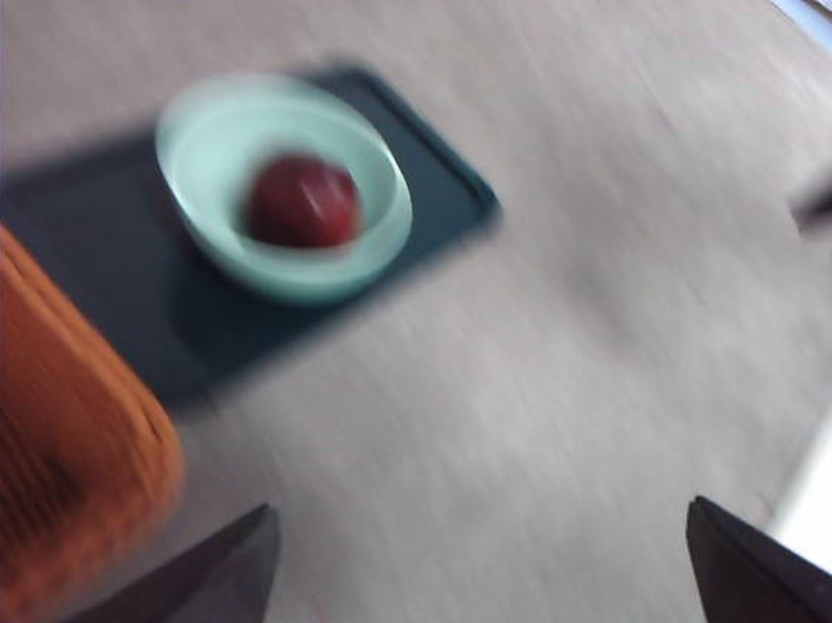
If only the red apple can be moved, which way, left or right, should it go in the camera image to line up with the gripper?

right

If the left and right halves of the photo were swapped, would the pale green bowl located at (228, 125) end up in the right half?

yes

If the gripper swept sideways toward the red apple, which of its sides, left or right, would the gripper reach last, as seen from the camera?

left

